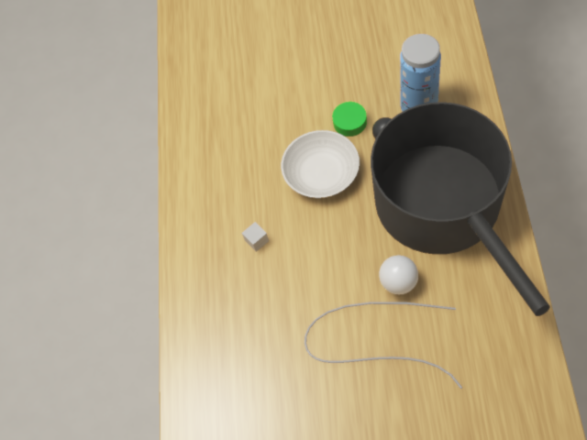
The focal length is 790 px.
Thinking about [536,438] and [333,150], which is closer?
[536,438]

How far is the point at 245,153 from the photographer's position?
1309 millimetres

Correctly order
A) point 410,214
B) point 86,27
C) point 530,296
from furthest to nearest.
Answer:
point 86,27 → point 410,214 → point 530,296

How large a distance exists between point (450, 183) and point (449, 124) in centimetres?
9.3

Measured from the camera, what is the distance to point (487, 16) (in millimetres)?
2575

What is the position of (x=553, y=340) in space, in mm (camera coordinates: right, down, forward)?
(365, 169, 1102)

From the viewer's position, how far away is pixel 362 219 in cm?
122.6

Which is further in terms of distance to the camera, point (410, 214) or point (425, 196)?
point (425, 196)

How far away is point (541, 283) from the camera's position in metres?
1.143

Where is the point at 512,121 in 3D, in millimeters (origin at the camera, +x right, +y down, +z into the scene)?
(662, -298, 2379)

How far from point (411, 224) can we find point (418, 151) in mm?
193

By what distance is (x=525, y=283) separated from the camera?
1.001m

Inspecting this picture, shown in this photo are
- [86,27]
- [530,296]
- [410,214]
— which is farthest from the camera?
[86,27]

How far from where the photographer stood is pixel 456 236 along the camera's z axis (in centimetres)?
113.0

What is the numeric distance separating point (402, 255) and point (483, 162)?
20.2 cm

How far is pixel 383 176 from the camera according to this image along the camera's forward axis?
4.109 ft

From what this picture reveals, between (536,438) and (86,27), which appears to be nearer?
(536,438)

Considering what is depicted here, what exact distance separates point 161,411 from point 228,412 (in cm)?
9.7

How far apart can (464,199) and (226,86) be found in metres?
0.460

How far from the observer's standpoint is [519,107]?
2398 millimetres

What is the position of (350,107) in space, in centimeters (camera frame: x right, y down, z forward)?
(9.4, -18.5, 130.0)

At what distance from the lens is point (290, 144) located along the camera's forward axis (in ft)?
4.175

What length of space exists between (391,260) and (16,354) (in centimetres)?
146.2
